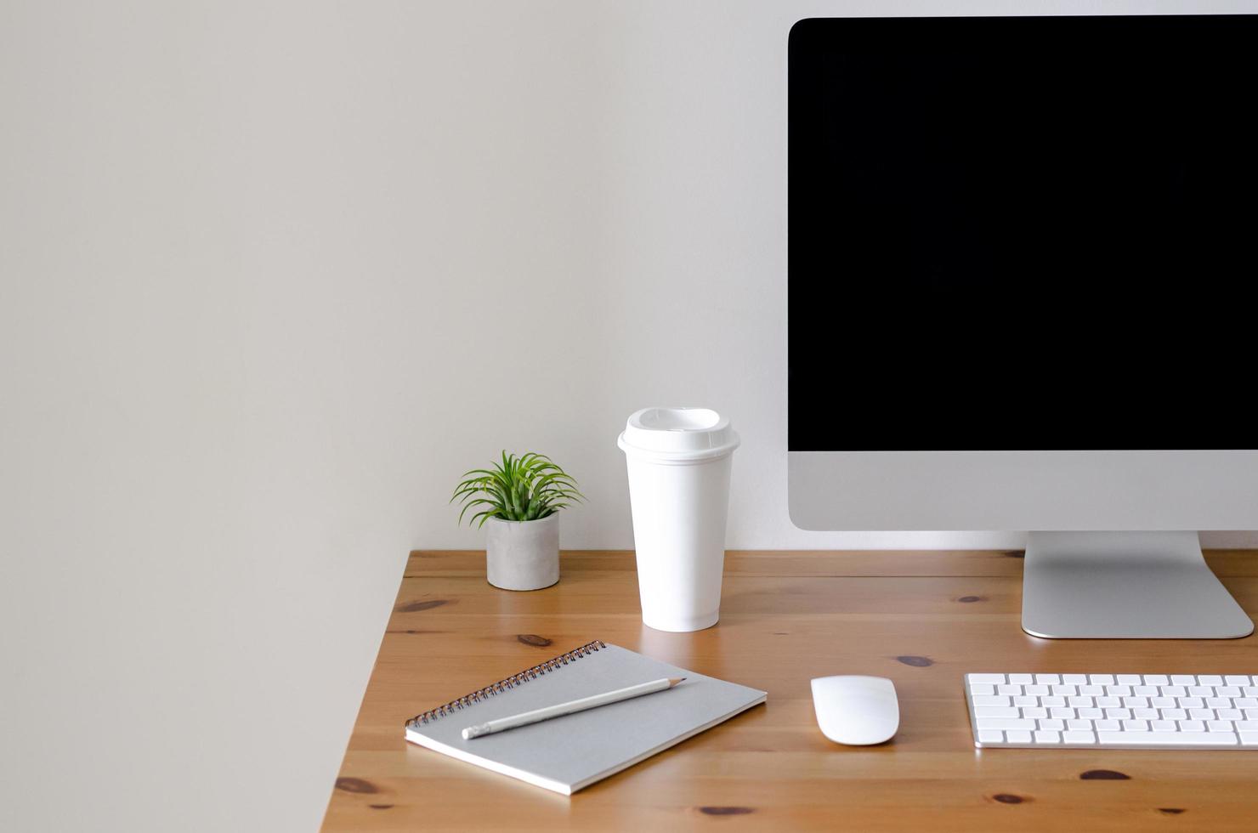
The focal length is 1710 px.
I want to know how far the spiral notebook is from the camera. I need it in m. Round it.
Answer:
Around 1.2 m.
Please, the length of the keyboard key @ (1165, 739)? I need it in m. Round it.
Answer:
Around 0.1 m.
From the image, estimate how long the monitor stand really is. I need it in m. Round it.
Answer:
Around 0.2 m.
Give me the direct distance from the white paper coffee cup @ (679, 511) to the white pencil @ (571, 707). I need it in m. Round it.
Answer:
Around 0.2 m.
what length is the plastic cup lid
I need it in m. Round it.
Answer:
Around 0.1 m.
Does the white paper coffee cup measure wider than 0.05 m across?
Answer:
Yes.
